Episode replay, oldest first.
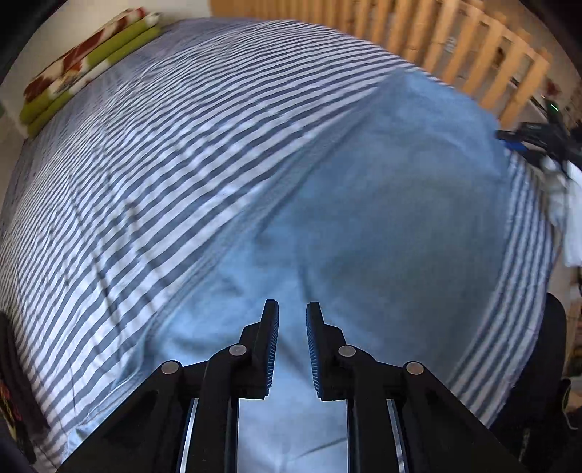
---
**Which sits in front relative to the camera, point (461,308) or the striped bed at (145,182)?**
point (461,308)

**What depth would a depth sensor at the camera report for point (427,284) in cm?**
16.6 centimeters

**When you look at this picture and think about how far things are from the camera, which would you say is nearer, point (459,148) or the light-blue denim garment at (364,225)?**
the light-blue denim garment at (364,225)

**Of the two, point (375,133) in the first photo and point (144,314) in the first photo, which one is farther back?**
point (375,133) in the first photo

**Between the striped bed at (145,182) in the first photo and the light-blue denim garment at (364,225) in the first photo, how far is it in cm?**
25.1 centimeters

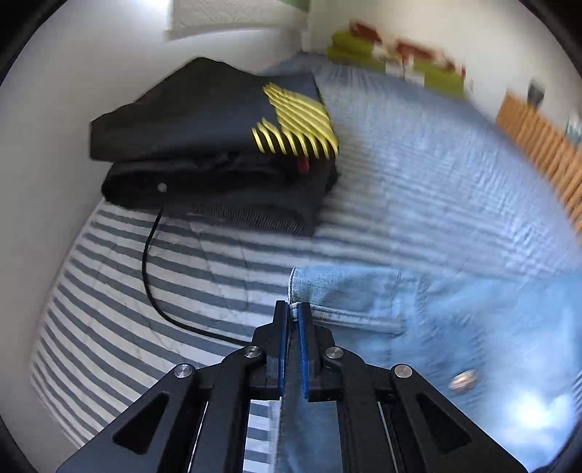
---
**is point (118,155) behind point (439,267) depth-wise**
nope

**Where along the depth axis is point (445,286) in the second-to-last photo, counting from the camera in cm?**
16.7 centimeters

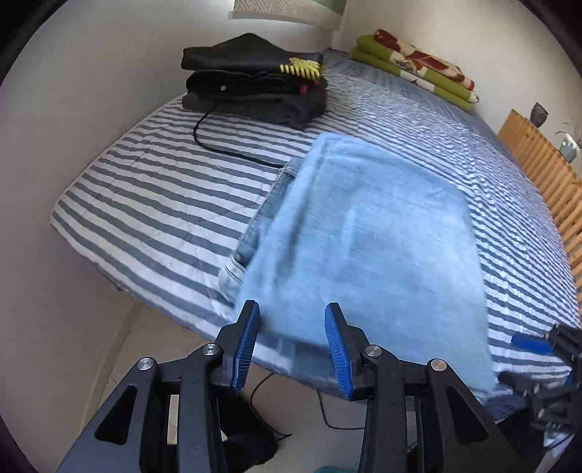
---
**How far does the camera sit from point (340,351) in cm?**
8.3 centimeters

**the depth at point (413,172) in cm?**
22.7 centimeters

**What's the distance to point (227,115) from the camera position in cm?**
35.0 centimeters

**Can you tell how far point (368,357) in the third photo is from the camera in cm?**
7.3 centimeters

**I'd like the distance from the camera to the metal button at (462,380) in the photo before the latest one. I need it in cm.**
12.2 centimeters

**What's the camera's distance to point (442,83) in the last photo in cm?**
82.7 centimeters

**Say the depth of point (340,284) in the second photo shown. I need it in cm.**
14.2 centimeters

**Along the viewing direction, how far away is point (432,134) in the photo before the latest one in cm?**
40.4 centimeters

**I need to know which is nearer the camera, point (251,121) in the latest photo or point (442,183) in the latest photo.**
point (442,183) in the latest photo

